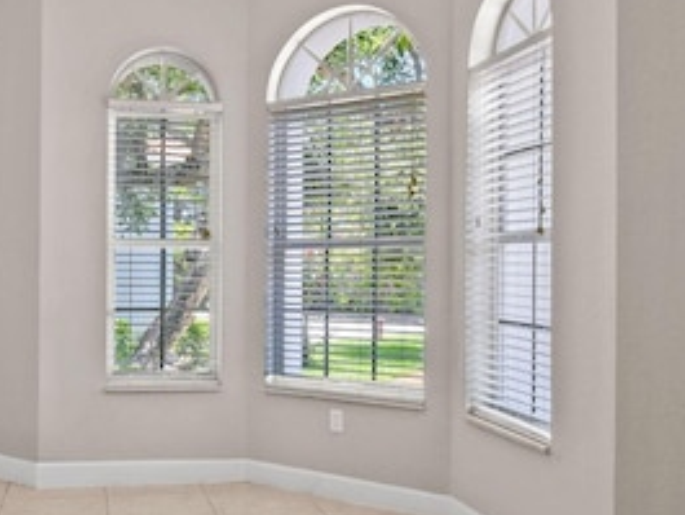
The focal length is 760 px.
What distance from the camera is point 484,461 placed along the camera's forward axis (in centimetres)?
348

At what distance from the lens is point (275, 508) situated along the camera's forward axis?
12.4ft

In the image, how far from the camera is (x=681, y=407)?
8.45 ft

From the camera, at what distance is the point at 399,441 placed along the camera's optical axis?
3881mm

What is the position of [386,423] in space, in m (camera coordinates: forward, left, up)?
(3.91, -0.19, -0.84)

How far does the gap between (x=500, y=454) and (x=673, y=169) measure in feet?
4.51

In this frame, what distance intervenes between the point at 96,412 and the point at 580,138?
273 cm

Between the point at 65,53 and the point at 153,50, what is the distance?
485 mm

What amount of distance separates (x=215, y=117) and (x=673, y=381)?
265cm

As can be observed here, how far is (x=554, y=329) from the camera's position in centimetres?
302

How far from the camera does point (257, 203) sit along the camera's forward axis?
4.21 meters

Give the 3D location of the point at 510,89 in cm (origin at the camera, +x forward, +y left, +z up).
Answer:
(347, -67, 71)

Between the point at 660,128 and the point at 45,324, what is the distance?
2988mm

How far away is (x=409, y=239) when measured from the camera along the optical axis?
392cm

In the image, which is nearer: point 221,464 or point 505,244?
point 505,244

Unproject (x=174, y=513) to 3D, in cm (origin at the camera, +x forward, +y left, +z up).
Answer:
(359, 83, -126)

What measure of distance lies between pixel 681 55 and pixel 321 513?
2462 millimetres

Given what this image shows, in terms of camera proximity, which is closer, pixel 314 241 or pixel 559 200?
pixel 559 200

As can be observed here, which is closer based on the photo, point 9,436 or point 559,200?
point 559,200

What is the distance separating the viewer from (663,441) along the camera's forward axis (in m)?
2.60

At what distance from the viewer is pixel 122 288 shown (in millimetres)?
4118
